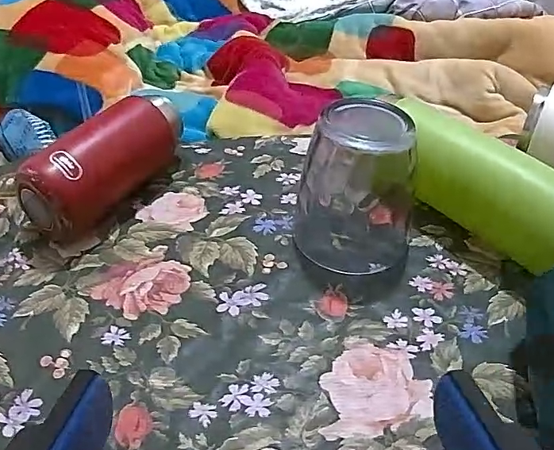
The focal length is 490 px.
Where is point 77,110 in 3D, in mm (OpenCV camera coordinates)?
(-252, -147, 572)

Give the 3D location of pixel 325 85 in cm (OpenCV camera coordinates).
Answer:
(7.0, -20.4, 69.1)

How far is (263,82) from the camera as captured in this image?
61.5cm

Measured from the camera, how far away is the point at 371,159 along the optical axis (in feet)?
0.800

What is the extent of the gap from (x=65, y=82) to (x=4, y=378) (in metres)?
0.479

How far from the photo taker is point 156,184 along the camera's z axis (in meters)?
0.352

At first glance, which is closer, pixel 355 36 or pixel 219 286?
pixel 219 286

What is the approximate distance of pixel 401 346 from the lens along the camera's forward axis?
0.246 metres

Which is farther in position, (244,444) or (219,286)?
(219,286)

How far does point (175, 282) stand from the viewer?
0.280 m

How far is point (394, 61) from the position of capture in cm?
72.6

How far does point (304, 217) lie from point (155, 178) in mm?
133

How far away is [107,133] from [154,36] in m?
0.618

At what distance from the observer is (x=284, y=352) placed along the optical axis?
0.798 feet

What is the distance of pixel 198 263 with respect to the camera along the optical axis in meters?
0.292

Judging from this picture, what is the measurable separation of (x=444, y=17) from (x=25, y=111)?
705mm

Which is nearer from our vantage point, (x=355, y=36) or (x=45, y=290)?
(x=45, y=290)

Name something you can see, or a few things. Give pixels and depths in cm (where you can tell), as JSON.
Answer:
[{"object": "green bottle", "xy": [502, 194], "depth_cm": 27.0}, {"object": "colourful blanket", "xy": [193, 46], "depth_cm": 80.1}, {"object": "red bottle", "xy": [98, 166], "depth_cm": 29.3}, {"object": "clear glass", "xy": [355, 196]}]
